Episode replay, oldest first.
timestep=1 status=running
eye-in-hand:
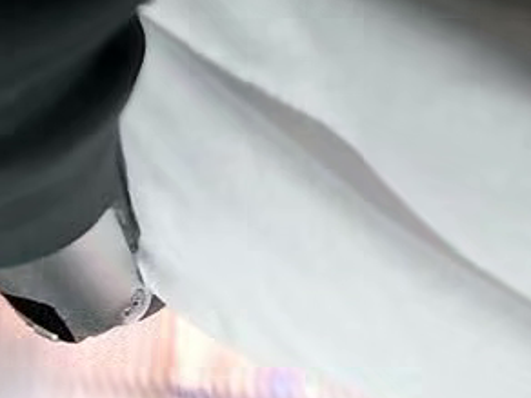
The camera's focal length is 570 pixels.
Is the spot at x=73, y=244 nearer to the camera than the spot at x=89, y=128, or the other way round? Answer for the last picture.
The spot at x=89, y=128
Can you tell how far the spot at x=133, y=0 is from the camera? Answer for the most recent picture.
3.3 inches
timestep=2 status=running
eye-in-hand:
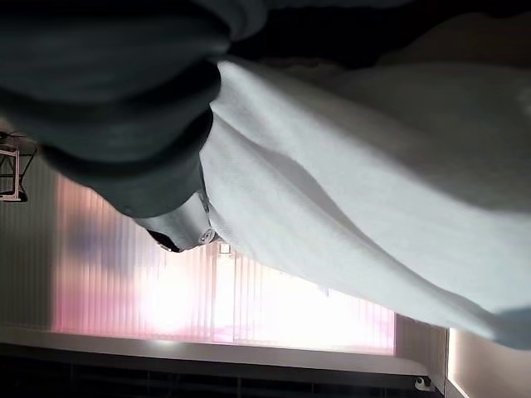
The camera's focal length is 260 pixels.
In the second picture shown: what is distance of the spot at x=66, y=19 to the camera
3.3 inches
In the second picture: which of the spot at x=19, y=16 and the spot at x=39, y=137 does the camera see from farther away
The spot at x=39, y=137
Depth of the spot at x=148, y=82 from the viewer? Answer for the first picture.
4.5 inches
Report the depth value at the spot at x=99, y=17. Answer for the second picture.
3.5 inches
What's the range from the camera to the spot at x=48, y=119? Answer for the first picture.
3.6 inches
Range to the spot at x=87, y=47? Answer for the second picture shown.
3.6 inches
